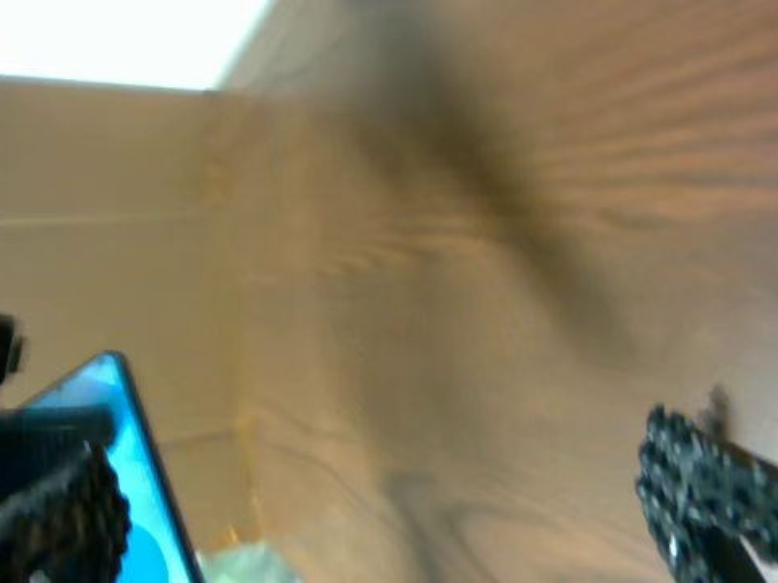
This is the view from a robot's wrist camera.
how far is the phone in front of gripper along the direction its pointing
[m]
roughly 0.137 m

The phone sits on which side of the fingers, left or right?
left

